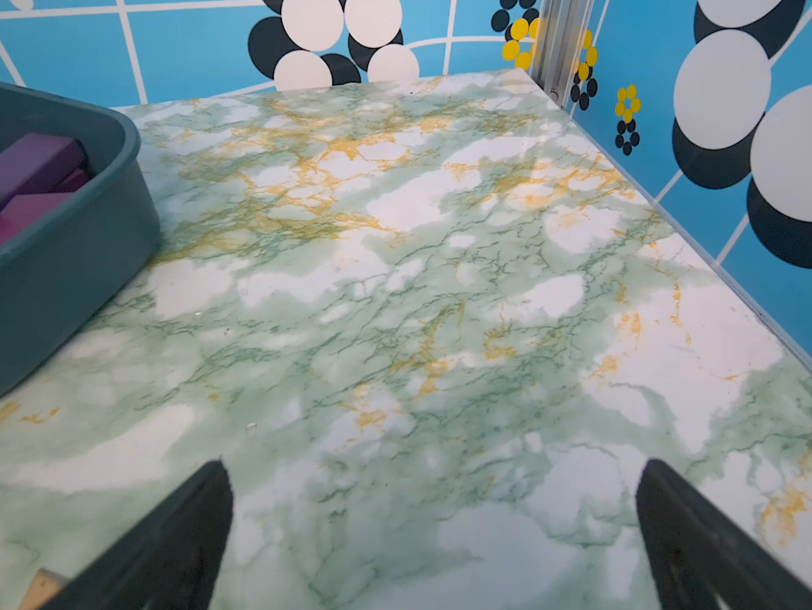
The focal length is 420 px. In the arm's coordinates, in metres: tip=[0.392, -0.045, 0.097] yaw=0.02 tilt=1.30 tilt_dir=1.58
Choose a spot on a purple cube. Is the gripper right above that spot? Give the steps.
Purple cube: pixel (24, 209)
Where the gripper would land: (415, 582)
Offset right in the picture: about -0.197 m
Offset up in the picture: about 0.125 m
Picture right, in the arm's axes = (cos(yaw), sin(yaw)) = (cos(0.02), sin(0.02)) = (1.000, 0.020)
Picture up, in the arm's axes = (-sin(yaw), cos(yaw)) = (-0.020, 1.000)
Move = offset right * picture right + offset up * picture up = -0.197 * (1.000, 0.020) + 0.125 * (-0.020, 1.000) = (-0.200, 0.121) m
Goal = tip + move = (0.392, -0.045) + (-0.200, 0.121) = (0.192, 0.076) m
Length of the move = sqrt((-0.200)^2 + 0.121^2) = 0.234 m
Lined up (within 0.02 m)? 0.234 >= 0.02, so no
